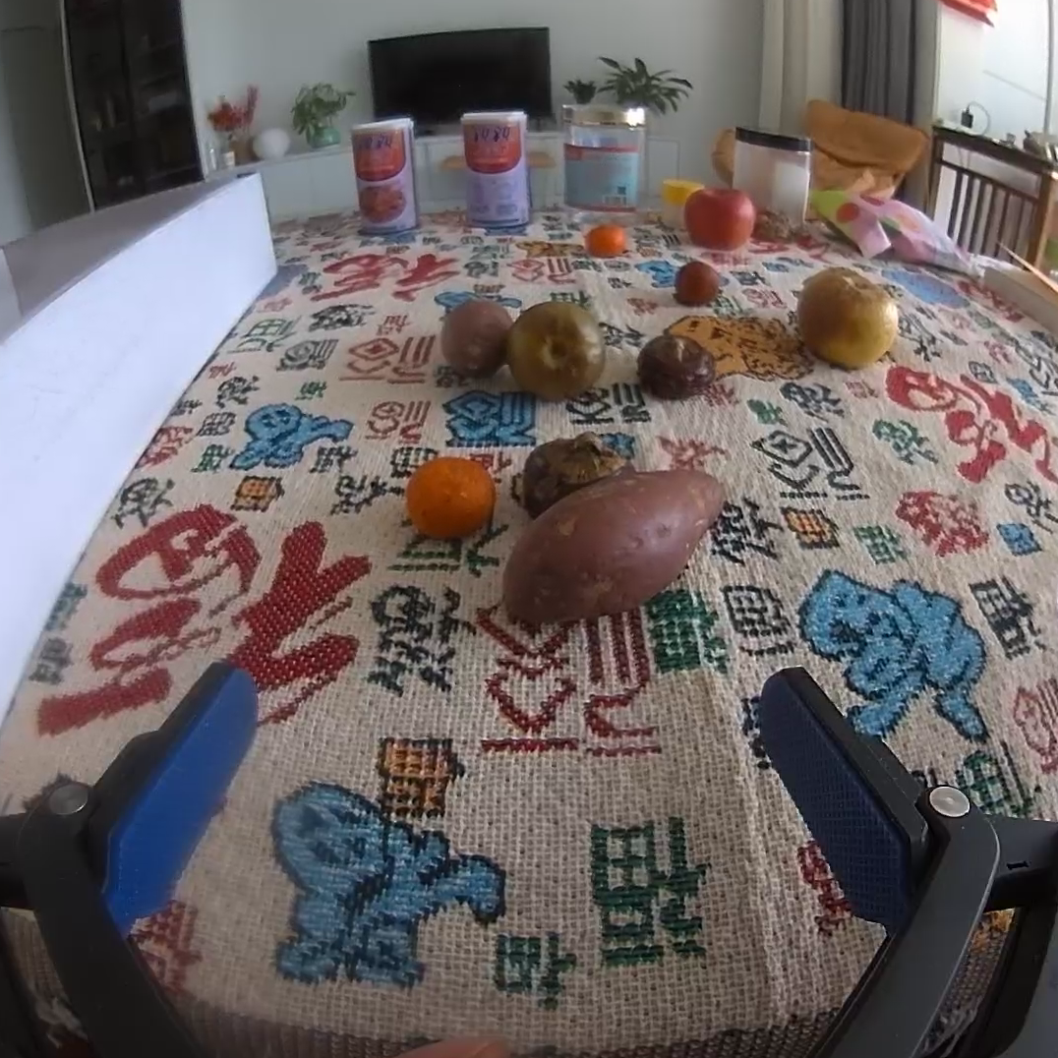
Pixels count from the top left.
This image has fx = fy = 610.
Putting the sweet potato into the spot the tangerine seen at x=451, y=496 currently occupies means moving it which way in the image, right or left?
left
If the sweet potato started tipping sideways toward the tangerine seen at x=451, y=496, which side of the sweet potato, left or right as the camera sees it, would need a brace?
left
